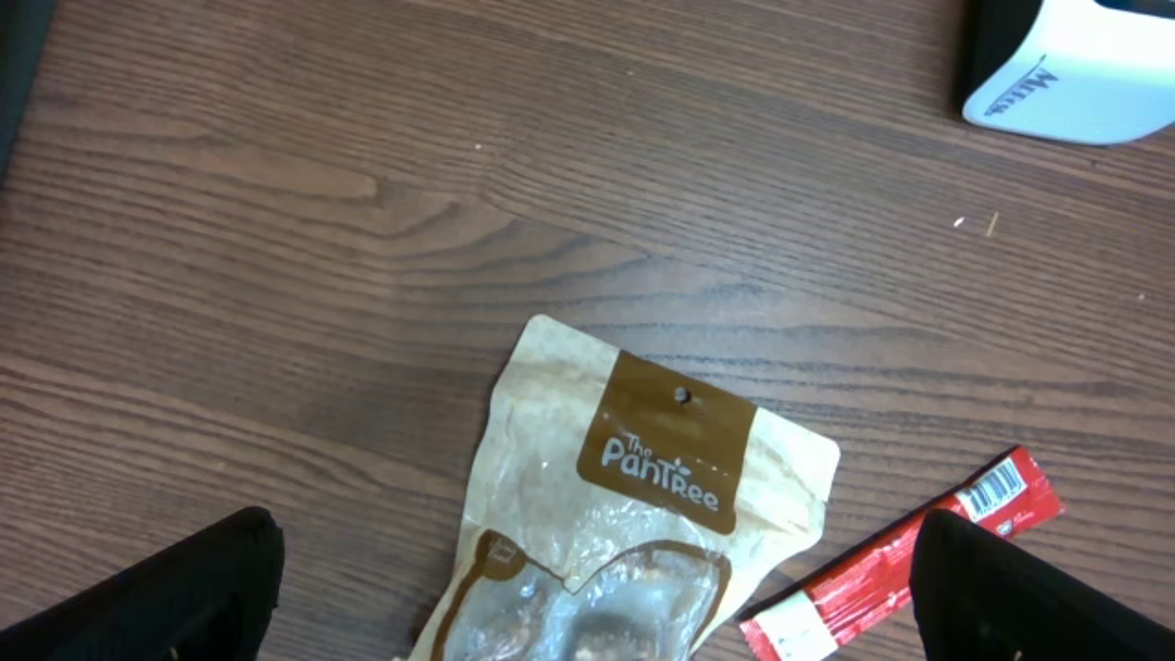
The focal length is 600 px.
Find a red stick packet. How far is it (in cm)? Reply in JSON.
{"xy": [847, 597], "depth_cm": 26.6}
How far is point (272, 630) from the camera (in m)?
0.267
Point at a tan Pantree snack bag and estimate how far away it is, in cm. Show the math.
Location: (647, 494)
Edge pixels: (468, 485), (762, 577)
Apparent size = sqrt((762 - 468)^2 + (577 - 485)^2) = 308 px
Real size: about 13.6 cm
Depth = focal length * real size / apparent size = 600 * 13.6 / 308 = 26.5 cm
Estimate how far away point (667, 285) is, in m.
0.284
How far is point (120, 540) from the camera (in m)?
0.268
